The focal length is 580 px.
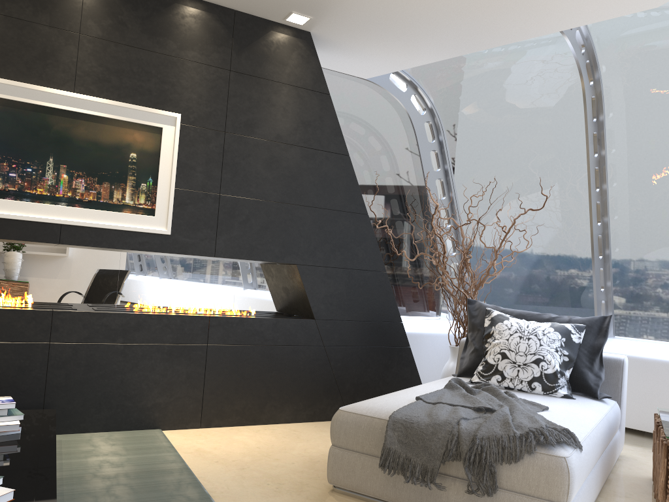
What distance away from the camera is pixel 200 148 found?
12.9 ft

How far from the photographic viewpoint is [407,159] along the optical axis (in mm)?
5877

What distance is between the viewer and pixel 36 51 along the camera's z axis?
347 cm

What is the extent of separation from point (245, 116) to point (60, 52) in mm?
1208

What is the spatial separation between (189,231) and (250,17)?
5.19 feet

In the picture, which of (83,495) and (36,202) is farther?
(36,202)

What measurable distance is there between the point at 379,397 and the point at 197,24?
8.94ft

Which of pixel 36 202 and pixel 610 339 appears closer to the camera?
pixel 36 202

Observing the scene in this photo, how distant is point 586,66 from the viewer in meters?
4.83

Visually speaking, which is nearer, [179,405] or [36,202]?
[36,202]

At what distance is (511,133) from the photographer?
5.52m

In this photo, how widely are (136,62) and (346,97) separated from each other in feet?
7.54

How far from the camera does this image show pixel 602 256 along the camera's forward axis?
5.13m

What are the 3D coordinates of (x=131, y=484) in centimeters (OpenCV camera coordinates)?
(-98, 112, 279)

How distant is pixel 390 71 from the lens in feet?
16.5

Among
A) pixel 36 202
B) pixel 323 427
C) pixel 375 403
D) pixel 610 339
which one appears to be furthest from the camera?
pixel 610 339

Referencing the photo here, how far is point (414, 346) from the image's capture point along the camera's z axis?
18.0ft

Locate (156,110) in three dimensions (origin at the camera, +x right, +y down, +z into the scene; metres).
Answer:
(-1.16, -0.91, 3.77)

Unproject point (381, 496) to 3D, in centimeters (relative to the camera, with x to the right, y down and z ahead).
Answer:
(23, 117, 276)

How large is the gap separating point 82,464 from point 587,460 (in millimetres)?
2492

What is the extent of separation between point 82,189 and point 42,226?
32 cm

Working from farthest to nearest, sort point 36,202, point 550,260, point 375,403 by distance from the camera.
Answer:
1. point 550,260
2. point 36,202
3. point 375,403

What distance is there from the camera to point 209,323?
3949 millimetres
